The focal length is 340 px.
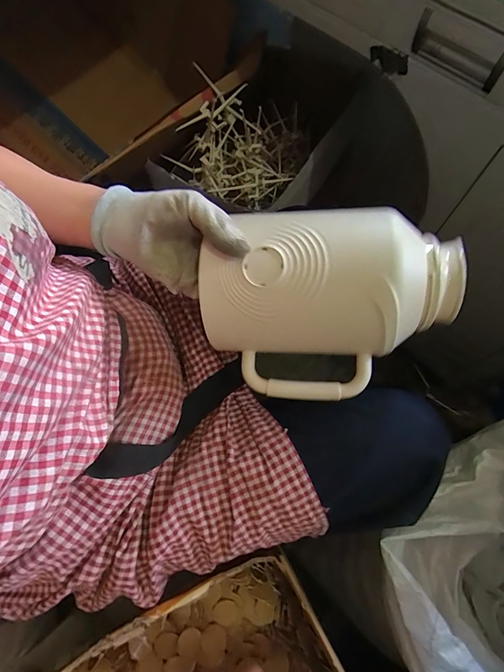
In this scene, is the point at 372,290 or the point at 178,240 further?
the point at 178,240

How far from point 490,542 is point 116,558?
0.438m

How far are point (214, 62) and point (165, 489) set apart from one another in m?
0.885

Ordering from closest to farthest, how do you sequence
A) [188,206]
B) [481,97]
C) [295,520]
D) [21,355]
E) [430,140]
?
[21,355]
[188,206]
[295,520]
[481,97]
[430,140]

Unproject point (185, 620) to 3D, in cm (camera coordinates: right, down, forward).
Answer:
(-8.4, 36.0, 43.6)

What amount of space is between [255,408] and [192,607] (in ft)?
0.905

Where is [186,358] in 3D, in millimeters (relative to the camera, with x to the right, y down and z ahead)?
(-78, 26, 412)

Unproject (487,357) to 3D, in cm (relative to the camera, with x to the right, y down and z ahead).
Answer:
(45.1, 4.1, 66.1)

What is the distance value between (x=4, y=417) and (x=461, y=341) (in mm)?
727

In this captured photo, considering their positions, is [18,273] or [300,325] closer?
[18,273]

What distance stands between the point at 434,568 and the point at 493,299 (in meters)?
0.402

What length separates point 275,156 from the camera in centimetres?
75.1

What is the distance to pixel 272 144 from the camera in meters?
0.753

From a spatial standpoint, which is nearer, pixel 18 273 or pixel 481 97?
pixel 18 273

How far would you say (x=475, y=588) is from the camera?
46.0 cm

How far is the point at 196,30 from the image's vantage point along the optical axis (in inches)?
29.62

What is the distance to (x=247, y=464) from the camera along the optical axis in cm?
34.0

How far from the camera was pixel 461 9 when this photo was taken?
35.6 cm

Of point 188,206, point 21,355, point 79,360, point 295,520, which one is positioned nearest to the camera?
point 21,355

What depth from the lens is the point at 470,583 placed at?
0.464 meters

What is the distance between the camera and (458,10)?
1.177 feet

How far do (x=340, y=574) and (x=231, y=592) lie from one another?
0.829ft

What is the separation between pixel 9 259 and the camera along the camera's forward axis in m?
0.193
